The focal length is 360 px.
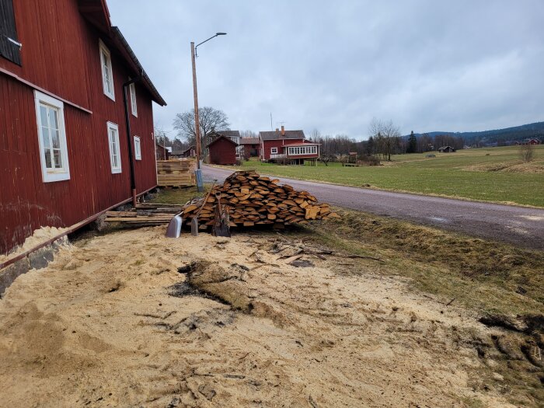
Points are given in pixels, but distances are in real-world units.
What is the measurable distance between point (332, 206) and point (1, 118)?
9.87 meters

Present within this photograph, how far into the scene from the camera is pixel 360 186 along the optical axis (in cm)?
2038

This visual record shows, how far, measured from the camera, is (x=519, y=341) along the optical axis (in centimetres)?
366

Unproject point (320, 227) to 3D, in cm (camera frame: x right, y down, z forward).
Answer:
(137, 66, 1005)

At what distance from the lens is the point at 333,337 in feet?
11.6

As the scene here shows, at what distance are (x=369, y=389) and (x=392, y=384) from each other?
0.22 metres

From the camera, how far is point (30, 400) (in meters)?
2.47

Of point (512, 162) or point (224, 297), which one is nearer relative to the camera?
point (224, 297)

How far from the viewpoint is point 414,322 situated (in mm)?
3908

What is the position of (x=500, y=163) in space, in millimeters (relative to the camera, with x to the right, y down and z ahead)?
(26969, -4762, 42000)

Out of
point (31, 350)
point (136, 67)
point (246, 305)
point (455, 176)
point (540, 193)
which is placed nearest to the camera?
point (31, 350)

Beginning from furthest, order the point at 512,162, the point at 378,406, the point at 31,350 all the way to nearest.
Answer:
the point at 512,162, the point at 31,350, the point at 378,406

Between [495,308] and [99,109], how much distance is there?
9.77m

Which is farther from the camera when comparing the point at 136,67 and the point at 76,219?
the point at 136,67

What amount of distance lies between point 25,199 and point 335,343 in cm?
483

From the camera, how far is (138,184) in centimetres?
1380

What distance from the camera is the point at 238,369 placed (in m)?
2.88

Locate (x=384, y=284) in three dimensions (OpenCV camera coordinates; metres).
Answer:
(1.64, 1.17, 5.19)

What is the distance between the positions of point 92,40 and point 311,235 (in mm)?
7590

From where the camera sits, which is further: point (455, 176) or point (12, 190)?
point (455, 176)

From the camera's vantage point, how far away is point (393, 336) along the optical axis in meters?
3.62

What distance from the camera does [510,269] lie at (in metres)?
6.12

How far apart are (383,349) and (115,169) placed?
953 centimetres
